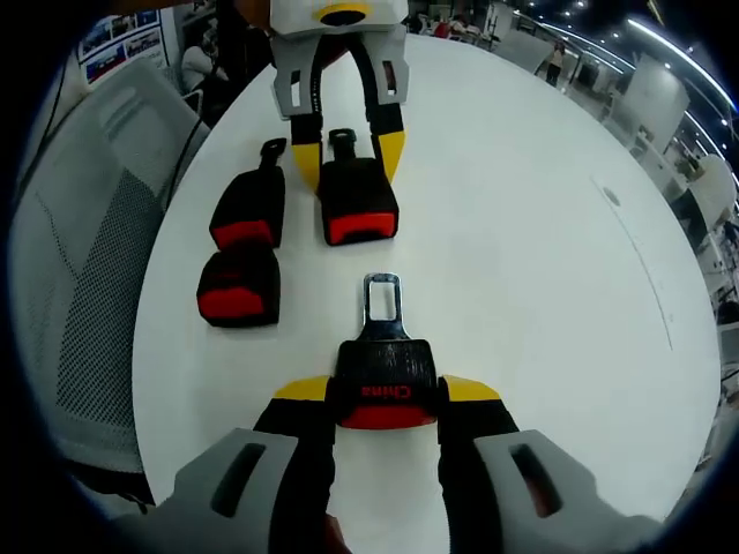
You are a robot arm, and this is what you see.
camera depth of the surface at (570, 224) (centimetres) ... 21
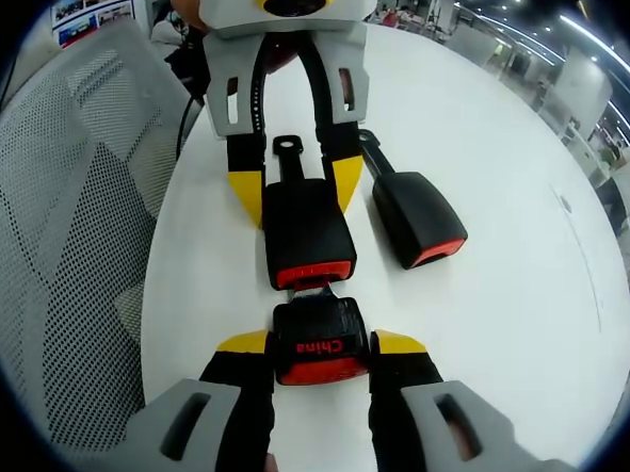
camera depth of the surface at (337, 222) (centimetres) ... 14
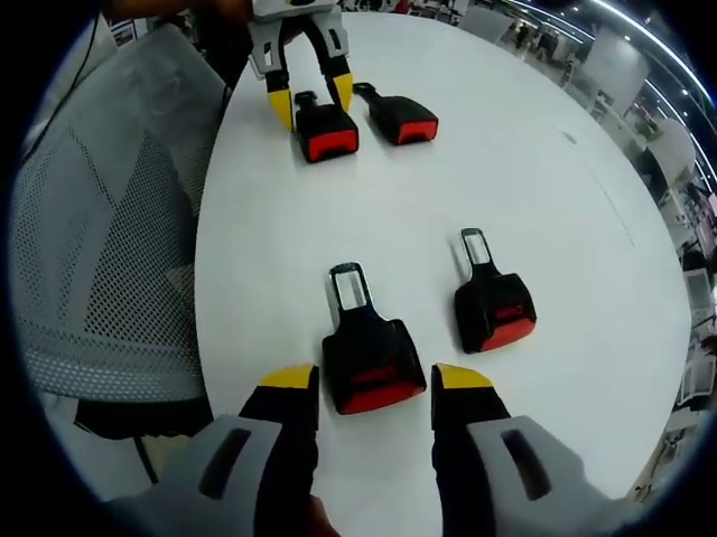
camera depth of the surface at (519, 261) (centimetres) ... 18
